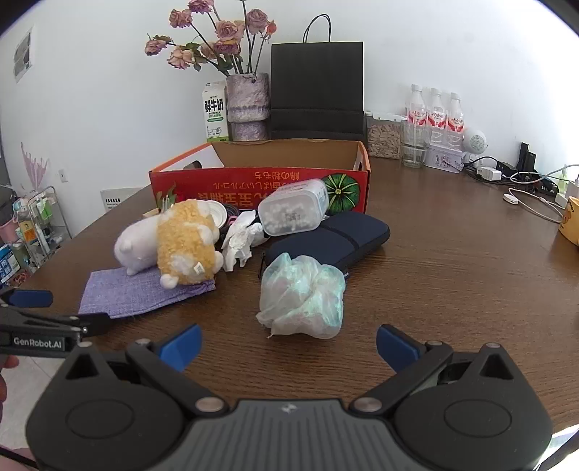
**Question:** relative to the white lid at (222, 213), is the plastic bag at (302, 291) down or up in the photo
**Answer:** down

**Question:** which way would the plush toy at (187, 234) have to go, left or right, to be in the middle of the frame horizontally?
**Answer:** right

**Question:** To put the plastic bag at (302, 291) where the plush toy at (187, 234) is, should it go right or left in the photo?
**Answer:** left

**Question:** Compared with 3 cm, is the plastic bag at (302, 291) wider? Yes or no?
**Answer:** Yes

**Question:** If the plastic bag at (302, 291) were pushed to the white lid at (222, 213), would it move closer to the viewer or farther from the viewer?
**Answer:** farther

